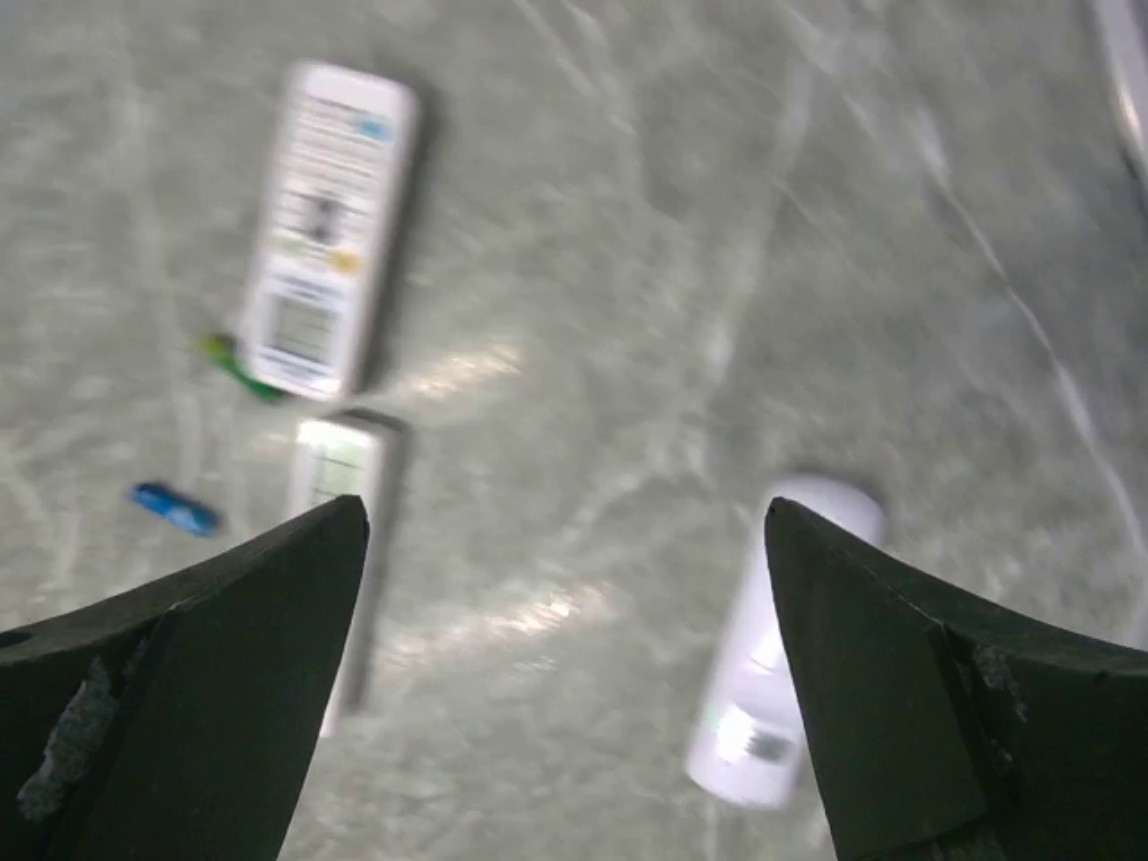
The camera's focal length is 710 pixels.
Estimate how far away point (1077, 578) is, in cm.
27.5
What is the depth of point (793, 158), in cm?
26.9
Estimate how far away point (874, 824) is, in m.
0.093
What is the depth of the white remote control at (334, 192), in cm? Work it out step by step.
Real span: about 12.9 cm
Edge pixels: (292, 391), (360, 73)
Span in pixels = sqrt((360 - 292)^2 + (391 - 73)^2) = 325 px
Depth = focal length * real span / span in pixels = 710 * 12.9 / 325 = 28.2 cm
